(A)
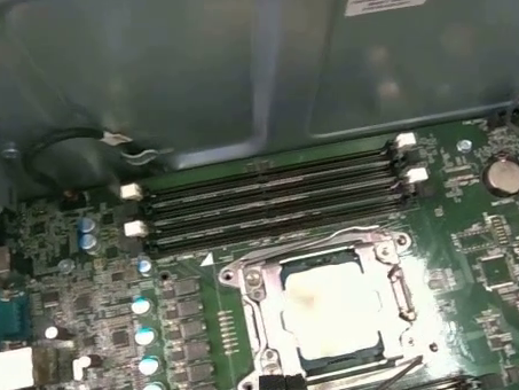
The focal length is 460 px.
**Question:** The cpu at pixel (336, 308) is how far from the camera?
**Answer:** 8.7 inches.

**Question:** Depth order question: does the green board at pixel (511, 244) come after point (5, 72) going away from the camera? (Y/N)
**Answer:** Y.

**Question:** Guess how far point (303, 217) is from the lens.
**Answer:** 9.5 inches.

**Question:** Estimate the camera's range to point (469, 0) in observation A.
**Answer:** 6.7 inches.

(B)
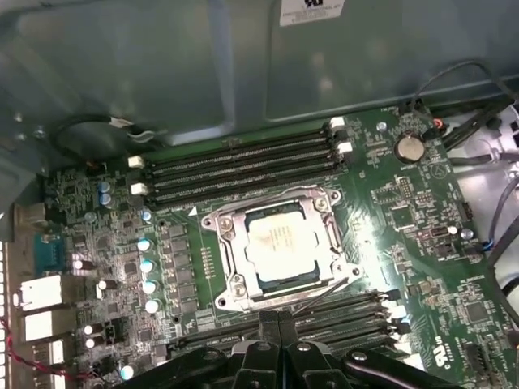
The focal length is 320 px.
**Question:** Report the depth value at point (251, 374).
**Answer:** 3.5 inches.

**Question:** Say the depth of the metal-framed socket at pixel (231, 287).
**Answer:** 8.5 inches.

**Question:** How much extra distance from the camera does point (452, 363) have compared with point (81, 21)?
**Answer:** 3.2 inches.

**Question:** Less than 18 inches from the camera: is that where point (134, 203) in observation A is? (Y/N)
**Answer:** Y.

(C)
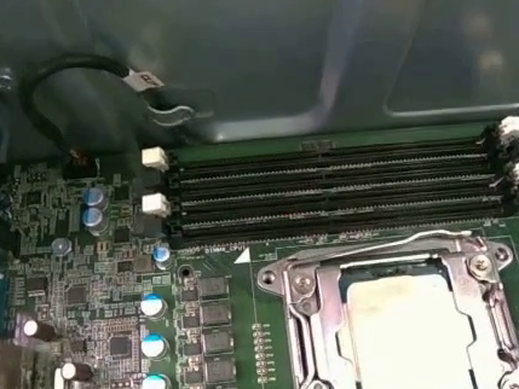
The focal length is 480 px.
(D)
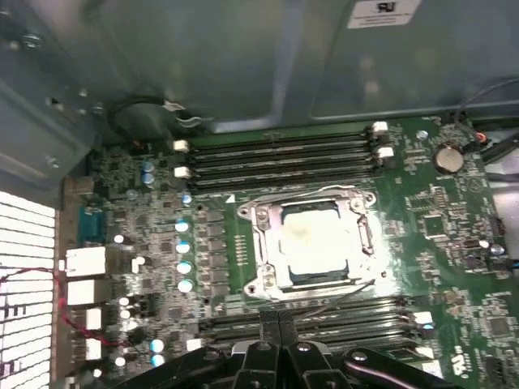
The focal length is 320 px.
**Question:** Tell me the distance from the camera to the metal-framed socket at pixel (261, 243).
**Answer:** 9.0 inches.

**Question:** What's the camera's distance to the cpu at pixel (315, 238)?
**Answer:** 8.9 inches.

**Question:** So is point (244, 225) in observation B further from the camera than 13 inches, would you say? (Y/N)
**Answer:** N.

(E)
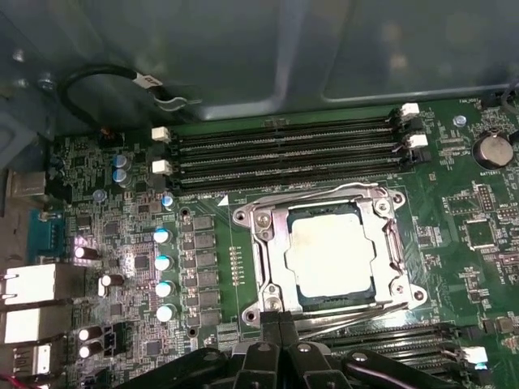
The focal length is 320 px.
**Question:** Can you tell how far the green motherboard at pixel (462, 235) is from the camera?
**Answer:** 7.4 inches.

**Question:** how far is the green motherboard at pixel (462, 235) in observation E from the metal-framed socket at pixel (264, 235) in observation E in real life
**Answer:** 4.6 inches.

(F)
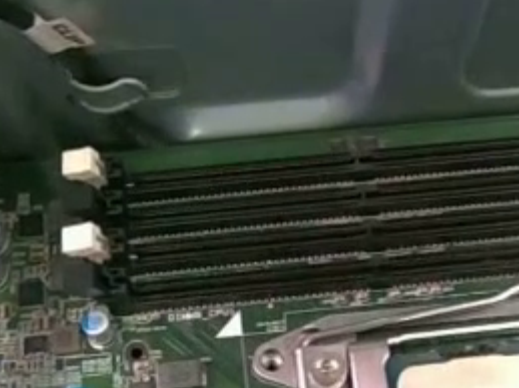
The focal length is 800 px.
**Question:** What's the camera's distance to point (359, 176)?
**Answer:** 8.2 inches.

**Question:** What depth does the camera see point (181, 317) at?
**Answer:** 7.6 inches.

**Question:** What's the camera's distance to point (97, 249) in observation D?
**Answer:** 7.9 inches.

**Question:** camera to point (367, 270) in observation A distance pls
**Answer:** 9.0 inches.

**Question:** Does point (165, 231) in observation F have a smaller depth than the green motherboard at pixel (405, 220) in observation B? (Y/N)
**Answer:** Y.

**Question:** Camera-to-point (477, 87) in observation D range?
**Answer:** 8.9 inches.

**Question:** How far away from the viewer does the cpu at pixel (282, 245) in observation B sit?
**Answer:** 8.6 inches.

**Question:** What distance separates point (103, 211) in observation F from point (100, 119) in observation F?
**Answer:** 1.0 inches.

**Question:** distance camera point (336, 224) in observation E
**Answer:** 7.1 inches.

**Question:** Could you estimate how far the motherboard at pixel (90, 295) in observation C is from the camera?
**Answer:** 7.2 inches.

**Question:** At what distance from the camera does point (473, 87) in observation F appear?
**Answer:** 8.3 inches.

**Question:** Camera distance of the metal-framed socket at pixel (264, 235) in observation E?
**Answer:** 7.2 inches.

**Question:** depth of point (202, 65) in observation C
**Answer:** 6.8 inches.

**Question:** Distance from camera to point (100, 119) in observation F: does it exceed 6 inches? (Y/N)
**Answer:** Y.

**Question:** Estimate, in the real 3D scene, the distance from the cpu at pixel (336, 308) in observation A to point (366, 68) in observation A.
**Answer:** 4.5 inches.

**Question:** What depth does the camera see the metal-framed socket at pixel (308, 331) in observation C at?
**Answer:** 6.8 inches.

